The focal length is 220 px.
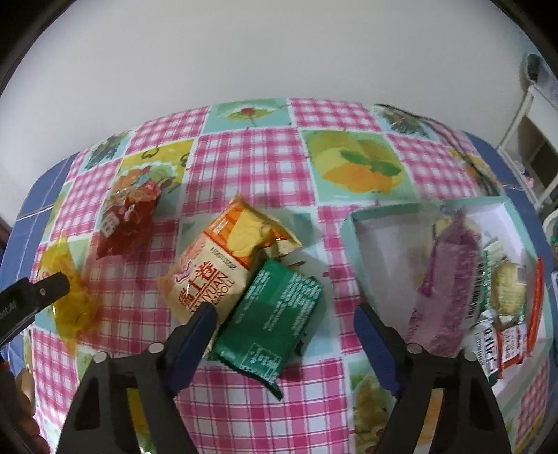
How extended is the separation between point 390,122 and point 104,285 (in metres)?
0.424

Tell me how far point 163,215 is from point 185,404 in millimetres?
168

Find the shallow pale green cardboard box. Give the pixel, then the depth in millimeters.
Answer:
[352,241], 145 millimeters

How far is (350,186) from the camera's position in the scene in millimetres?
198

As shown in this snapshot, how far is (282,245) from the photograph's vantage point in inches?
5.75

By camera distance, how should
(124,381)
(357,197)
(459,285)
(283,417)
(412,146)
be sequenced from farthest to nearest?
(412,146) > (357,197) > (283,417) > (459,285) > (124,381)

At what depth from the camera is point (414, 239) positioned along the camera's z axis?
0.173m

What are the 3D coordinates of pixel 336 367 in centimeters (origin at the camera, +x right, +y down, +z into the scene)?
(3.8, 8.5, 13.0)

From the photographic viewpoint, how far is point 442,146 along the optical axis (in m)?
0.251

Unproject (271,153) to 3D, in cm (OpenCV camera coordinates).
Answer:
(-1.2, -10.0, 21.7)

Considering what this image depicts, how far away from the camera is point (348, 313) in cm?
14.8

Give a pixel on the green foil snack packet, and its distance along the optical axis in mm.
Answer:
[274, 319], 121 mm

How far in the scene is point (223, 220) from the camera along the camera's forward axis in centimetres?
14.3

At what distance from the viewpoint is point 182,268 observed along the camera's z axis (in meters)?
0.129

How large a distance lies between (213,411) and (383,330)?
0.415 ft

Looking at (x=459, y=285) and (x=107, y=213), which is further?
(x=107, y=213)

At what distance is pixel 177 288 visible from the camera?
124 mm

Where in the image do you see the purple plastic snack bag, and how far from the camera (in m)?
(445, 291), 0.084 m

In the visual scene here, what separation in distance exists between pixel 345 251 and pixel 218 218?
0.101 metres

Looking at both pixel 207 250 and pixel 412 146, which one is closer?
pixel 207 250
